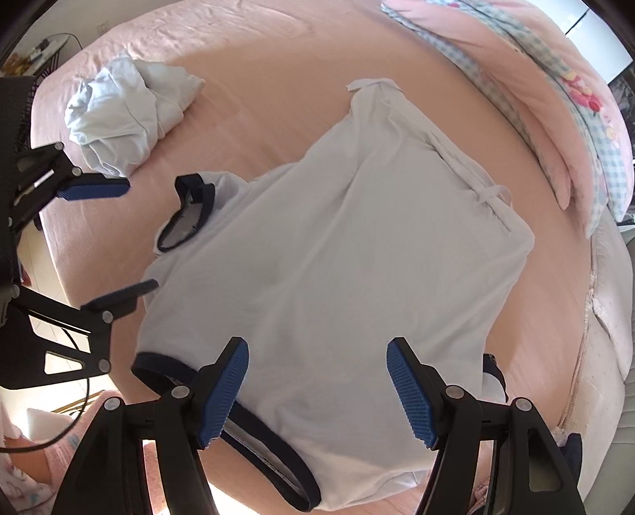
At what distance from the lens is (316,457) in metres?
0.149

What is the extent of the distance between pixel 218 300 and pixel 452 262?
24.3 centimetres

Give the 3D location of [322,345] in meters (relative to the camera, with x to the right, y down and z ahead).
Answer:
(0.004, 0.072, 0.199)

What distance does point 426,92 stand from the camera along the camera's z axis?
384 millimetres

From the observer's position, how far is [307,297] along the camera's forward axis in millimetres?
210

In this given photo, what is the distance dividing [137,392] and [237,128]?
300 millimetres

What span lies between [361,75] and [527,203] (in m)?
0.388

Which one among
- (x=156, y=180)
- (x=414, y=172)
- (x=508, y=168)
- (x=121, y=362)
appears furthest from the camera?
(x=508, y=168)

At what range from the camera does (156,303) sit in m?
0.160

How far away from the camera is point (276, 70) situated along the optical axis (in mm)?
316

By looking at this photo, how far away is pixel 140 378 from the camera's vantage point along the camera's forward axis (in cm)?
14.1

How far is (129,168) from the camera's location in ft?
0.684

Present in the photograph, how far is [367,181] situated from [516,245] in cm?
25.4

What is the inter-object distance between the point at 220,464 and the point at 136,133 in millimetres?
336

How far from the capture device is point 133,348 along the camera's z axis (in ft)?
0.570

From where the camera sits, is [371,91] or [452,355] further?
[371,91]

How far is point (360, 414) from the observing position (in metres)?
0.174

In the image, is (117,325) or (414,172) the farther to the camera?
(414,172)

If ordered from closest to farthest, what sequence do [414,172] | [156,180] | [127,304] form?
[127,304] → [156,180] → [414,172]

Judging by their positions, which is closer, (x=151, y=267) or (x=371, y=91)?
(x=151, y=267)

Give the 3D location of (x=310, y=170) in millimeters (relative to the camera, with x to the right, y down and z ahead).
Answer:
(-7, -84, 238)

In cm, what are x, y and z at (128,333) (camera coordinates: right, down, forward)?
(-17.2, 6.5, 17.7)

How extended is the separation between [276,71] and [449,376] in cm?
45.5
